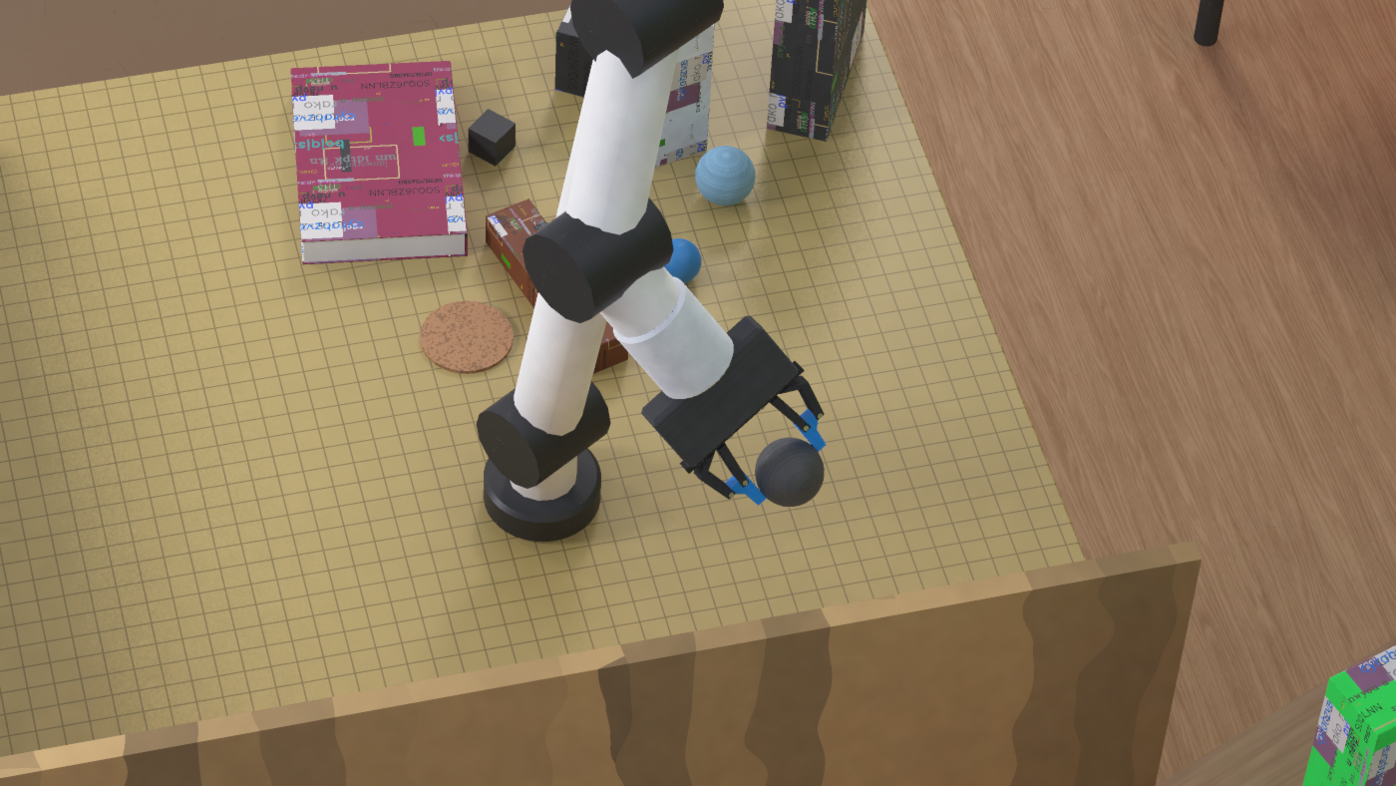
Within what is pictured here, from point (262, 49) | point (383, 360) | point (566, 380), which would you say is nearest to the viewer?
point (566, 380)

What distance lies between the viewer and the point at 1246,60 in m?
5.233

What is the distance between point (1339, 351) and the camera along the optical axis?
494.3 cm

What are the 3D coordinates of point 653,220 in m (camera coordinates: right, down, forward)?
(-0.034, -0.133, 3.430)

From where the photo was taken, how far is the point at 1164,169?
16.775 feet

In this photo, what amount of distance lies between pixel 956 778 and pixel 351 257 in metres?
0.787

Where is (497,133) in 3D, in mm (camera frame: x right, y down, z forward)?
(-191, -247, 4201)

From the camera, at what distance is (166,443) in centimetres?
398.1

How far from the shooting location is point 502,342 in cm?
406.9

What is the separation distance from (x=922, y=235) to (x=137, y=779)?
1.052m

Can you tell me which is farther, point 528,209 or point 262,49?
point 262,49

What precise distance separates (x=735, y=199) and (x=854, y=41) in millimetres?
231

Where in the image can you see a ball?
(789,472)

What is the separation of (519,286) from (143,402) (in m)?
0.368

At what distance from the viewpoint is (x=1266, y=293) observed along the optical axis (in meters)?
4.994

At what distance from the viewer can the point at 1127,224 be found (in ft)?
16.582

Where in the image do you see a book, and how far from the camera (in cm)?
[378,163], 417.0 cm

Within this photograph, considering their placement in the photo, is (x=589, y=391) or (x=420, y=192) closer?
(x=589, y=391)

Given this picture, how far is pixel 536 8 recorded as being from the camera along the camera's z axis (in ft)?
15.852
